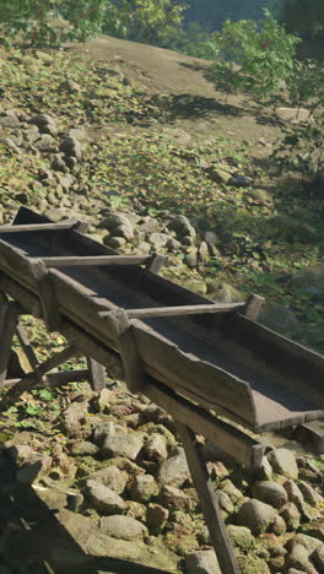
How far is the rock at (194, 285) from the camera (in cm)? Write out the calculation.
Edge pixels: (182, 283), (206, 292)
Real size ≈ 34.7 cm
Apparent size = √((206 - 182)² + (292 - 283)²) = 26 px
Focal length ≈ 660 px
Depth = focal length × real size / apparent size = 660 × 34.7 / 26 = 880.8 cm
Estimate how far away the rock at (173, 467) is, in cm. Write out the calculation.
Edge pixels: (178, 446), (178, 487)
Real size ≈ 31.6 cm
Apparent size = 487 - 446 = 41 px
Depth = focal length × real size / apparent size = 660 × 31.6 / 41 = 508.7 cm
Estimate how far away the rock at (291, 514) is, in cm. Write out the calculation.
Edge pixels: (285, 504), (297, 529)
Real size ≈ 20.8 cm
Apparent size = √((297 - 285)² + (529 - 504)²) = 28 px
Depth = focal length × real size / apparent size = 660 × 20.8 / 28 = 490.3 cm
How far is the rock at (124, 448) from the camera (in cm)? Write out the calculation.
Edge pixels: (102, 447), (142, 447)
Real size ≈ 32.1 cm
Apparent size = 142 - 102 = 40 px
Depth = focal length × real size / apparent size = 660 × 32.1 / 40 = 529.6 cm
